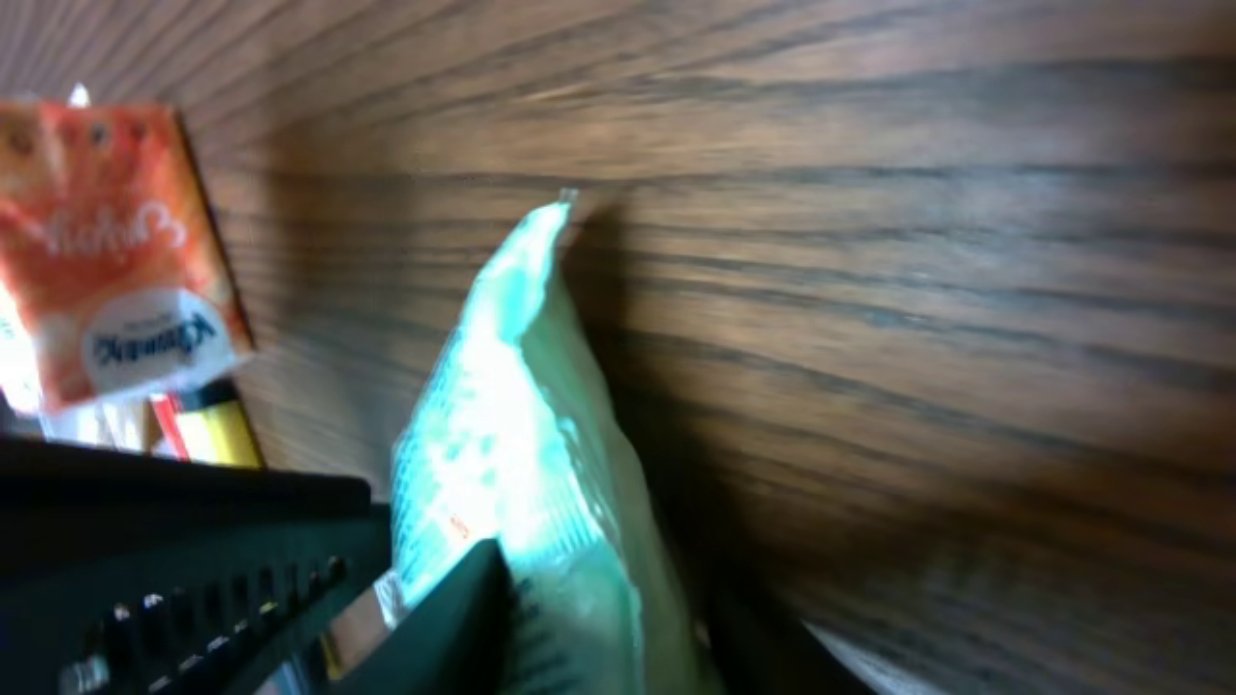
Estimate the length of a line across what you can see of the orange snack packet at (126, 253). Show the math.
Real span ≈ 7.6 cm
Edges: (126, 107), (126, 394)
Span in the image = 394 − 107 = 287 px
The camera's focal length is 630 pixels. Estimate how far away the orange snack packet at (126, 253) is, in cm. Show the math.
Distance from the camera = focal length × real span / span in the image = 630 × 7.6 / 287 = 16.7 cm
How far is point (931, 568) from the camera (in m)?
0.079
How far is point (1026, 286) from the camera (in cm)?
6.4
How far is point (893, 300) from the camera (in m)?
0.072
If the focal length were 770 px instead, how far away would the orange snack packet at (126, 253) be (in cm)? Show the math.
Distance from the camera = focal length × real span / span in the image = 770 × 7.6 / 287 = 20.4 cm
